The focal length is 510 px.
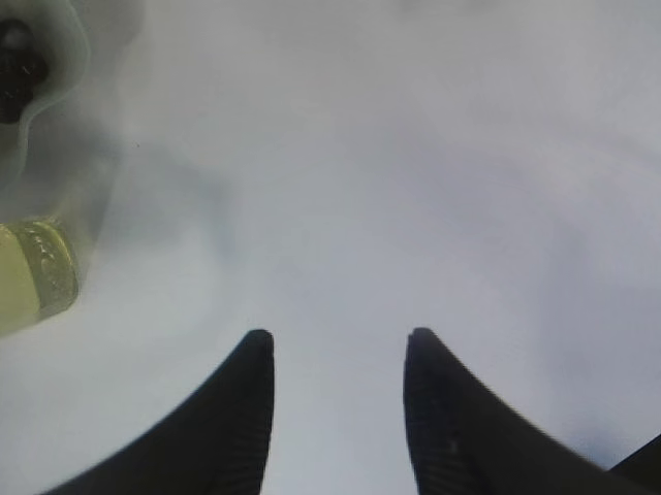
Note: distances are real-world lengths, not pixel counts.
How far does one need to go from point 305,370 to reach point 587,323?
19.0 cm

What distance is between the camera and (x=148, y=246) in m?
0.324

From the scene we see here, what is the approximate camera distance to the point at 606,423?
13.59 inches

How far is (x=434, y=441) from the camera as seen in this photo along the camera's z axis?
9.3cm

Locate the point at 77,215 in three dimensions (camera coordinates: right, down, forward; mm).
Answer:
(-159, -10, 321)

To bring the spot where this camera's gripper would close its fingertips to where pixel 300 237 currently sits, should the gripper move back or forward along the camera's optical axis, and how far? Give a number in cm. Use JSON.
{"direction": "forward", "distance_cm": 20.7}

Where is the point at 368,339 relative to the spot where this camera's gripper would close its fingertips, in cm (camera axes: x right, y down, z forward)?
(2.2, 4.0, 21.3)

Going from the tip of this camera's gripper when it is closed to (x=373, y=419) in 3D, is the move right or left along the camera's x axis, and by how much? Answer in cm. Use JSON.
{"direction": "right", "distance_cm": 2.6}

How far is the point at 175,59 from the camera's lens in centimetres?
31.9

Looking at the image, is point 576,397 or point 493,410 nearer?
point 493,410

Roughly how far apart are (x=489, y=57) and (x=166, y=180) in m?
0.220

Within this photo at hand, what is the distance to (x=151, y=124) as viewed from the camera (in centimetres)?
32.0

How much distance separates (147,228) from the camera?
1.061 feet

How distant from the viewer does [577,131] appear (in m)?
0.333

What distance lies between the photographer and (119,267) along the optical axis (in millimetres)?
324

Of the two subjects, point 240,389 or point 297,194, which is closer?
point 240,389

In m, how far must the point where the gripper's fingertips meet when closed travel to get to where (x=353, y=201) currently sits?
0.214

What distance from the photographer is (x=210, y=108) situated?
0.322 meters

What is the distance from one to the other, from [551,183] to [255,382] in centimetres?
29.2

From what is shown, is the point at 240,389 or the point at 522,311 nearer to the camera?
the point at 240,389

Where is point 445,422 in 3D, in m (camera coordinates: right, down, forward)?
(0.019, 0.032, 0.085)

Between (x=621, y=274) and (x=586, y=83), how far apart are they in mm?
128

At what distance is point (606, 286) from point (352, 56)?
0.225 metres

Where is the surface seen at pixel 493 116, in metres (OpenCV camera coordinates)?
(0.105, -0.074, 0.330)

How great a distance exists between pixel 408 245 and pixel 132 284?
7.03 inches
